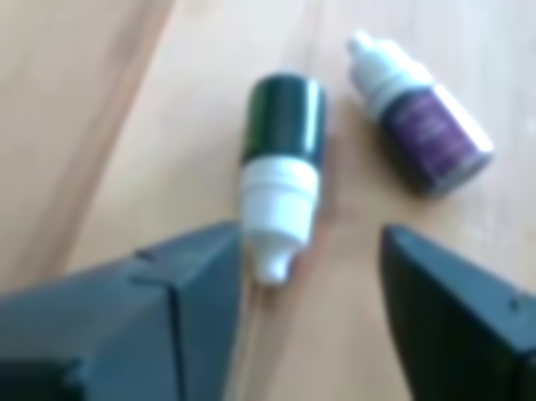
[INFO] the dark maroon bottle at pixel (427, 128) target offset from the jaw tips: 28 mm right, then 16 mm up, then 28 mm forward
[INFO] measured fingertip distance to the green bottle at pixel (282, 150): 24 mm
